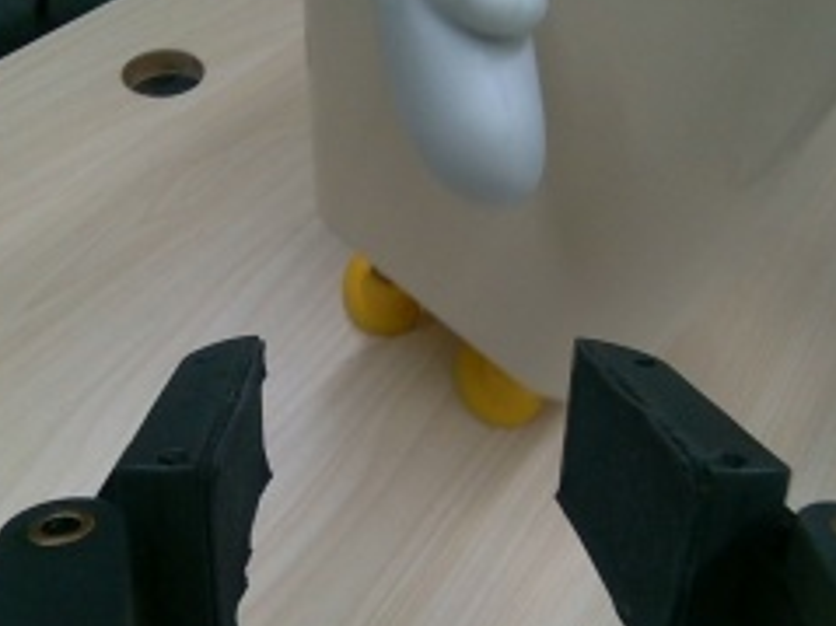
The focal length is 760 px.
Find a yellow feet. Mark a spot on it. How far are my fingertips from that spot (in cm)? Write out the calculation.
Where the fingertips would meet: at (421, 407), depth ≈ 11.2 cm
Yellow feet: at (383, 309), depth ≈ 33.5 cm
Forward = object depth − fingertip depth = 33.5 − 11.2 = 22.3 cm
Right of the fingertips ≈ 0.4 cm
Down from the fingertips ≈ -3.0 cm
Distance = √(forward² + right² + down²) = √(22.3² + 0.4² + (-3.0)²) = 22.5 cm
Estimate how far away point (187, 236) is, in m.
0.38
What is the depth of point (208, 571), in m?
0.08
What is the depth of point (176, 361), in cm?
33.1
